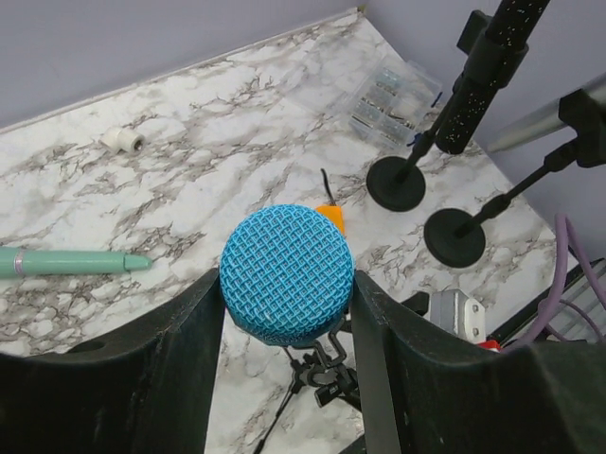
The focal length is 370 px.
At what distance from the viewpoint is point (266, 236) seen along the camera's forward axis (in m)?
0.136

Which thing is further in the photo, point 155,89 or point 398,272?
point 155,89

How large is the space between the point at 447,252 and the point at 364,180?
19.2 cm

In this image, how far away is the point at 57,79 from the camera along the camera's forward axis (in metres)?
0.609

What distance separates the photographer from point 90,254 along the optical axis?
0.529m

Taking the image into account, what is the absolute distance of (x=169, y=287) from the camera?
558 millimetres

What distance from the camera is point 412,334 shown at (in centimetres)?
8.3

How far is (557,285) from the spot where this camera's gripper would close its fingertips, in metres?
0.210

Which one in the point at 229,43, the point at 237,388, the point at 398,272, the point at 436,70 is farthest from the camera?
the point at 436,70

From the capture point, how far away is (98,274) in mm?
550

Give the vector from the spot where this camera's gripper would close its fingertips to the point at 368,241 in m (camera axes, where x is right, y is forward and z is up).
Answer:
(0.114, 0.482, 0.001)

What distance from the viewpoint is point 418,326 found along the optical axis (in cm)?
8.8

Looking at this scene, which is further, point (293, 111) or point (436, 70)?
point (436, 70)

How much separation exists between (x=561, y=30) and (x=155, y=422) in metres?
0.739

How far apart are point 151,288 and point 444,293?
1.403ft

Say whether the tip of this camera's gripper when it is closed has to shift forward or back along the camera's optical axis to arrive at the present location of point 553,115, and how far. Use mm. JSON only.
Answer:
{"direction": "forward", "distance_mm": 252}

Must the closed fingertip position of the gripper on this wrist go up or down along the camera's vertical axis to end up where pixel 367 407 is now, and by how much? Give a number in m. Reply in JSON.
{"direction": "down", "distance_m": 0.035}

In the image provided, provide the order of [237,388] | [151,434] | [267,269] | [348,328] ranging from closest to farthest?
1. [151,434]
2. [267,269]
3. [348,328]
4. [237,388]

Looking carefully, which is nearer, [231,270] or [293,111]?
[231,270]

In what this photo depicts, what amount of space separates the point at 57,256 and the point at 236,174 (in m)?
0.296

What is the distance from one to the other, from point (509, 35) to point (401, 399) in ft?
1.303

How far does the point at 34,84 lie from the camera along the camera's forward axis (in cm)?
59.5

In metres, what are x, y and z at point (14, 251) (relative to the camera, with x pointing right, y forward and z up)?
(-0.405, 0.510, -0.027)

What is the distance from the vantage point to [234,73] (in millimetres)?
733

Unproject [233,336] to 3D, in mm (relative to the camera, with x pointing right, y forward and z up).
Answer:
(-106, 543, -154)

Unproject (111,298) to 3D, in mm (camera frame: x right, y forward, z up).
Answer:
(-285, 540, -98)

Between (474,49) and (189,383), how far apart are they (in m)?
0.413
